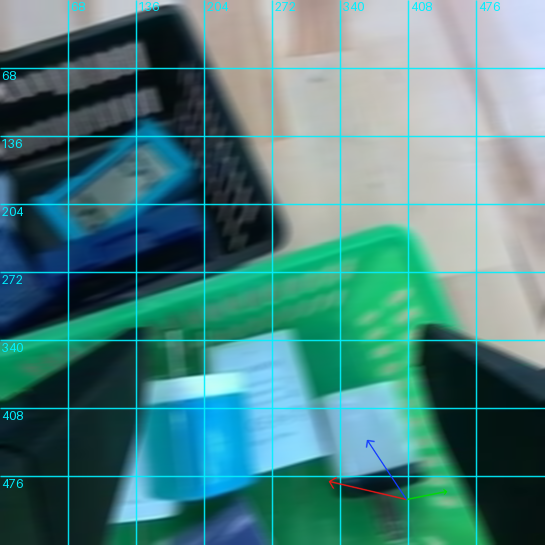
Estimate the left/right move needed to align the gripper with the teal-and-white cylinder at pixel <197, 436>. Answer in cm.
left 2.5 cm
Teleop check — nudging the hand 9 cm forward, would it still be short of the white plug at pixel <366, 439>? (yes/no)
no
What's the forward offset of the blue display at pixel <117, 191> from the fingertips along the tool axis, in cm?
about 11.4 cm
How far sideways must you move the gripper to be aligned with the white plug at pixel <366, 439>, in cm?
right 2.9 cm
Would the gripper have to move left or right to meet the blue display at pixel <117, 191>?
left
